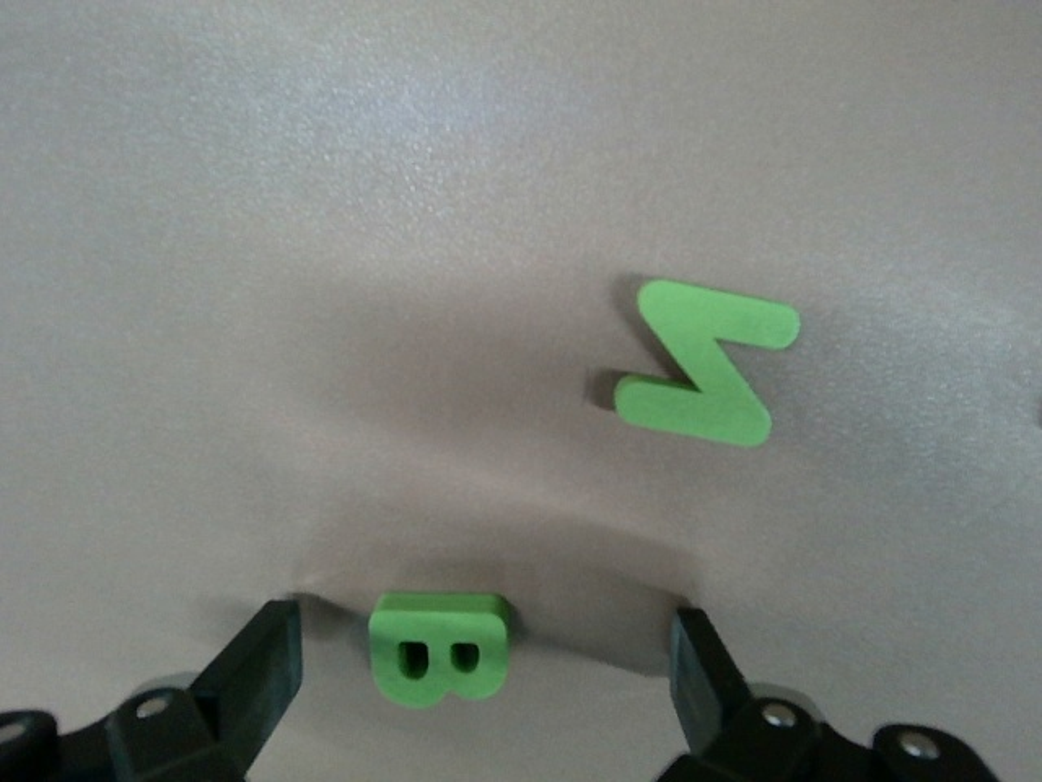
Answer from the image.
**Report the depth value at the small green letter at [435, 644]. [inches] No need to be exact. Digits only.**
6

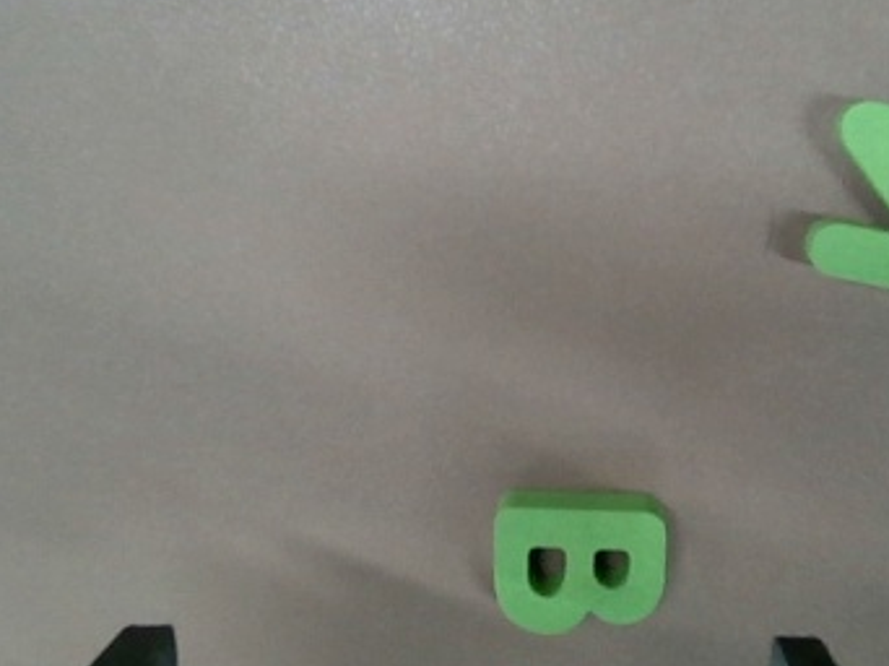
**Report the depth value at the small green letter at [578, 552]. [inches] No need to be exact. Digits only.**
7

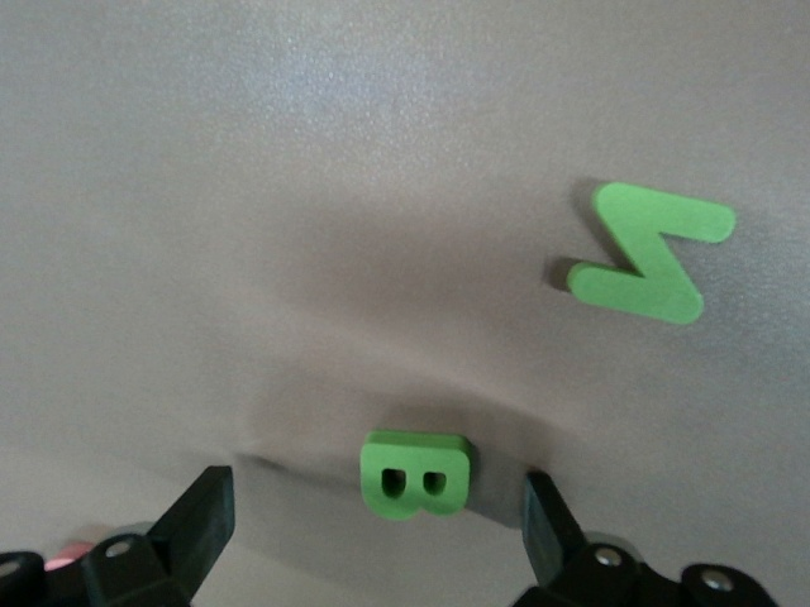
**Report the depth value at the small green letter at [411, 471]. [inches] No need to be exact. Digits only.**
5

